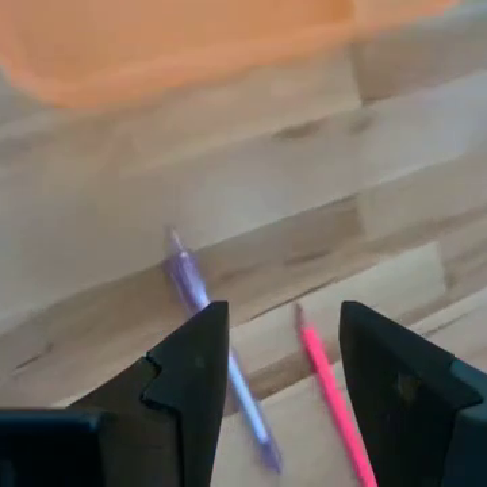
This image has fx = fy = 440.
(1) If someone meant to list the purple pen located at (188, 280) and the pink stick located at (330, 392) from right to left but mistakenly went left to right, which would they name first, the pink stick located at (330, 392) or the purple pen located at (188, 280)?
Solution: The purple pen
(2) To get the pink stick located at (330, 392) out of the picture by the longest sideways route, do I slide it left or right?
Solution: Left
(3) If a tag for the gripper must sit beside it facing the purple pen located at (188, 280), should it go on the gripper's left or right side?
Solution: Left
